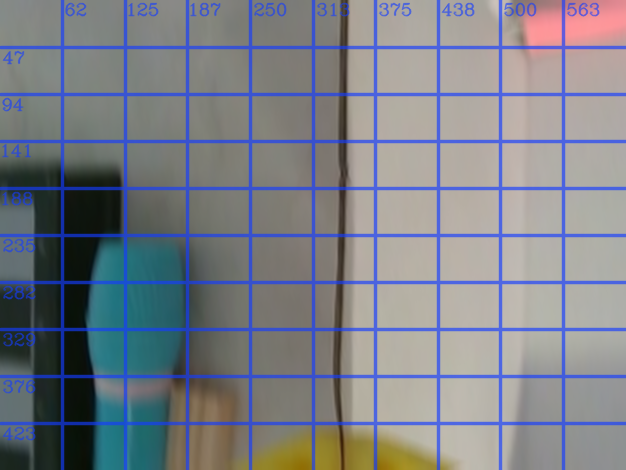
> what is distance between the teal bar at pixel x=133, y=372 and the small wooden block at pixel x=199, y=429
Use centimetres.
approx. 4.3 centimeters
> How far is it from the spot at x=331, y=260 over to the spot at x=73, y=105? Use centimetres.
approx. 17.7 centimeters
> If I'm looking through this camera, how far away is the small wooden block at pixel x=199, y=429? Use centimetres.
approx. 31.0 centimeters
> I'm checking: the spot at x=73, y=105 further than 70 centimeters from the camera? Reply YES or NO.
NO
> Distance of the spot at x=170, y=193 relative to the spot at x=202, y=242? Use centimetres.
approx. 3.2 centimeters
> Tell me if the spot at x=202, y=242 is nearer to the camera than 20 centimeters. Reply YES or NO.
NO
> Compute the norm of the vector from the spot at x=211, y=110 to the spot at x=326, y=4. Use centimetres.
approx. 7.7 centimeters
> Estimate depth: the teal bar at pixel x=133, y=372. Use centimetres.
approx. 29.7 centimeters
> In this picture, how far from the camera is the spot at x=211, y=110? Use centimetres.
approx. 32.3 centimeters
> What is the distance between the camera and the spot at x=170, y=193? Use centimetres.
approx. 33.4 centimeters
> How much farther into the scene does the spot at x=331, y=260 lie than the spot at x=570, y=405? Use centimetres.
approx. 4.4 centimeters
